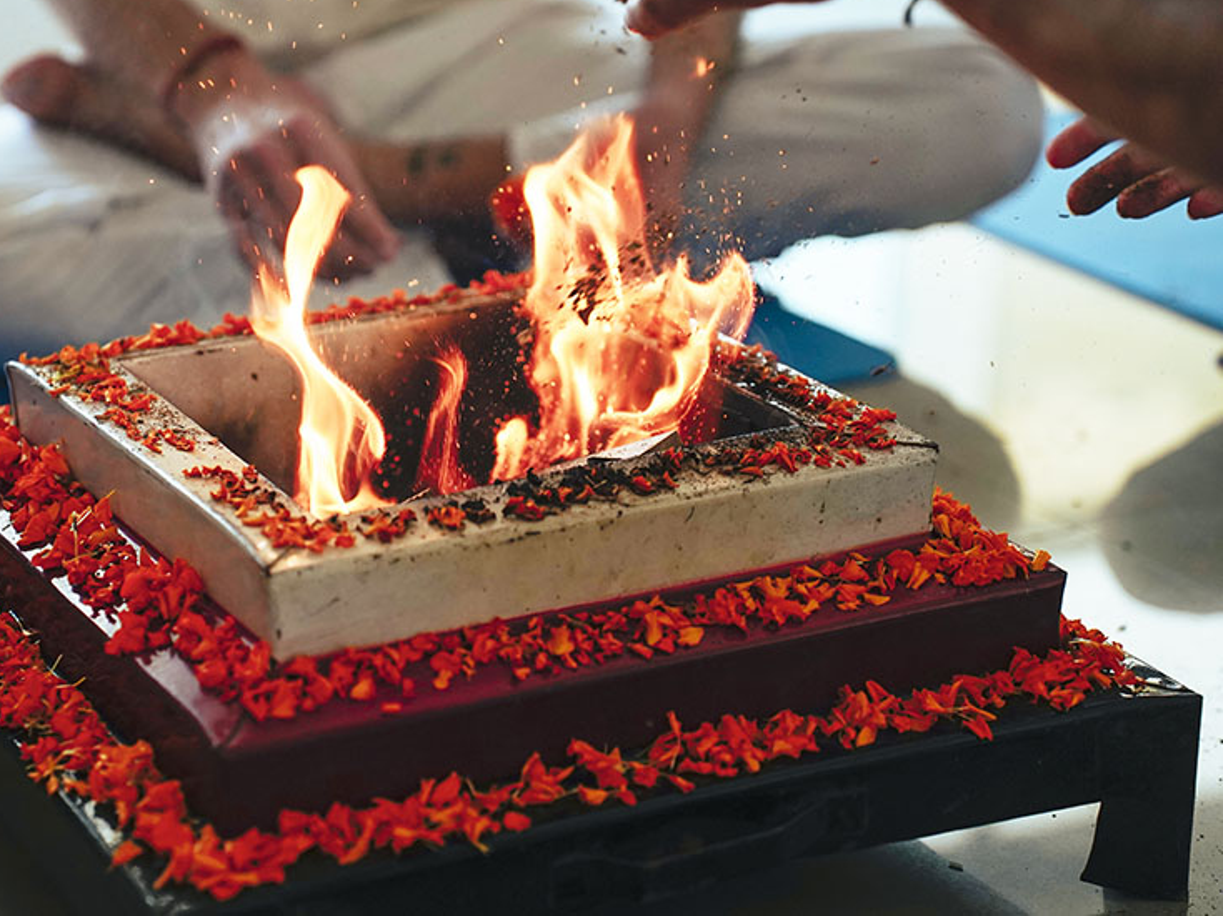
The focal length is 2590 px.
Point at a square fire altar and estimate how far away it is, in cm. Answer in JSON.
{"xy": [469, 565], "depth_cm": 99.3}
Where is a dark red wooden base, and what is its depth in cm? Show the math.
Location: (484, 701)
Edge pixels: (67, 677), (1050, 643)
Span in pixels = sqrt((1050 - 67)^2 + (677 - 643)^2) = 984 px
Physical span ≈ 38.0 cm
Distance from the camera = focal length * physical span / span in pixels = 2590 * 38.0 / 984 = 100.0 cm
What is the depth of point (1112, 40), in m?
0.832
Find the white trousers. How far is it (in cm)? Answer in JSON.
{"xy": [445, 75], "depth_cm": 164.5}
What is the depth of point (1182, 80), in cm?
82.0
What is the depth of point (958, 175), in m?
1.640
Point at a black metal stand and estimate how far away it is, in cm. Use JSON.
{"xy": [612, 843], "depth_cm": 97.9}
